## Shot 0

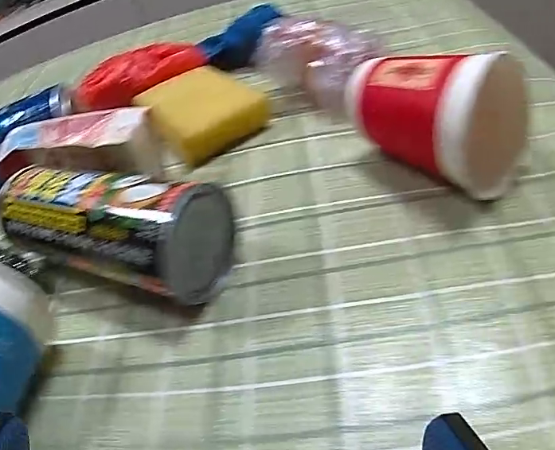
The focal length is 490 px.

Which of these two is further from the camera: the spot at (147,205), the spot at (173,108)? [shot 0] spot at (173,108)
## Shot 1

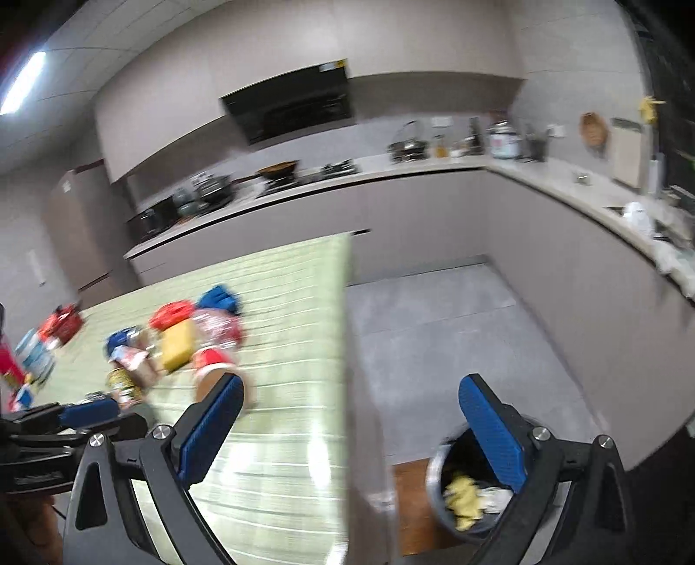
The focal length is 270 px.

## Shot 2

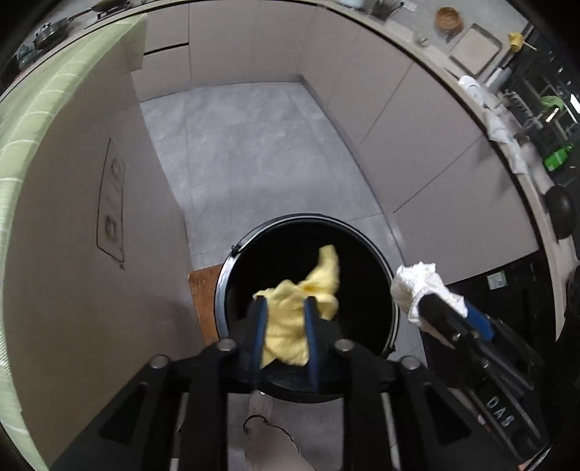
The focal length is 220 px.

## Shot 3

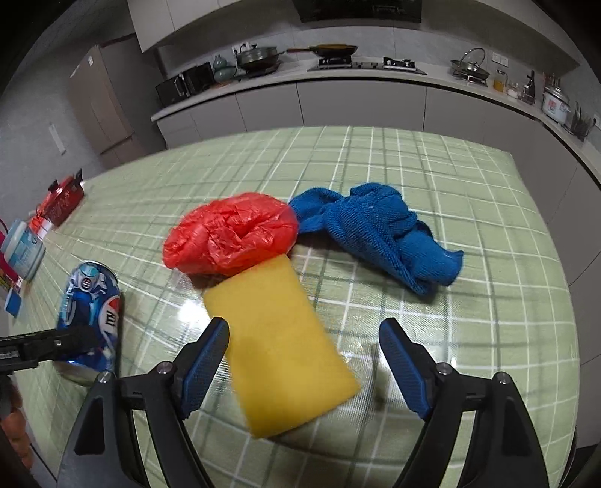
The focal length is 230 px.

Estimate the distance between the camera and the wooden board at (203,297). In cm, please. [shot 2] 45.4
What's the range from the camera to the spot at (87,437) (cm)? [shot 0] 17.2
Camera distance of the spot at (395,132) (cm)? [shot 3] 28.4
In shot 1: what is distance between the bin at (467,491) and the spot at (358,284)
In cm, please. 172.8
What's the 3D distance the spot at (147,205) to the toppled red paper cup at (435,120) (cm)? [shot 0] 13.3
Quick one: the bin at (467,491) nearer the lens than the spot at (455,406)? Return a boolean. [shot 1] true
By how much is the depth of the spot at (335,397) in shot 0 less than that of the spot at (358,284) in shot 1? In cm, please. 189.9
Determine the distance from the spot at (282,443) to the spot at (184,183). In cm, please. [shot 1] 262.2
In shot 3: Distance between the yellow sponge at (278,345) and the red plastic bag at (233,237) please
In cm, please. 7.7
